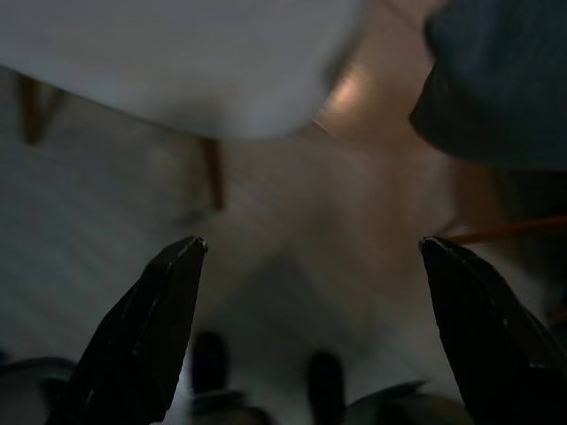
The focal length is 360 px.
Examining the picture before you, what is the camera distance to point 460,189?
83.3 cm

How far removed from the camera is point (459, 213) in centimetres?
81.9

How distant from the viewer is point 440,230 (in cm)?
79.8

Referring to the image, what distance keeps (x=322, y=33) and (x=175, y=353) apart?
270mm

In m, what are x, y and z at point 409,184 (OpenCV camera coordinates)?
(0.274, -0.061, 0.807)

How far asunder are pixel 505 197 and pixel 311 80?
74.6 centimetres

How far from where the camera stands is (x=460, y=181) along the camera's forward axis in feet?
2.750

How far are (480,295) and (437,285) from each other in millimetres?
20

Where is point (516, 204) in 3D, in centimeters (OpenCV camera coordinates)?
(52.5, -1.6, 82.3)

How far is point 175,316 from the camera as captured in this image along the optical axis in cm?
8.4

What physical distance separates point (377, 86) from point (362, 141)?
0.145 metres

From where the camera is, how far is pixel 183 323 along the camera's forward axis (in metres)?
0.089

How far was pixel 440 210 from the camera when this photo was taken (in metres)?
0.805

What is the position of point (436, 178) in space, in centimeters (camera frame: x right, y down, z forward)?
(34.1, -7.7, 82.4)

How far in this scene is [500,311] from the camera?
73 millimetres

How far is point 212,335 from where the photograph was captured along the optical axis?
1.951ft
